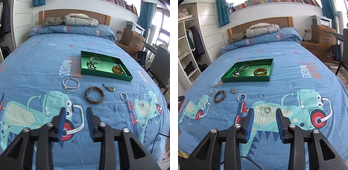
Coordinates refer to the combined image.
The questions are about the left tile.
**How far would I have to move to get from the green tray at [106, 75] to the small watch-like pendant at [109, 88] in a straight line?**
About 73 mm

**Please compare the surface at [55, 81] and the green tray at [106, 75] and say which is nearer to the camera.**
The surface at [55, 81]

**How much distance separates the camera from the bed at [25, 63]?**
About 388 mm

**I'm trying to figure out if the small watch-like pendant at [109, 88] or the surface at [68, 153] is closer to the camera. Which?**
The surface at [68, 153]

**How far off is the surface at [9, 65] from whoever took this picture?**
About 361 mm

**The surface at [62, 99] and the surface at [60, 145]: which of them is farther from the lens?**
The surface at [62, 99]

**Compared with the surface at [110, 132], is the surface at [31, 104] farther from the camera? Write 1 for yes and 0 for no.**
1

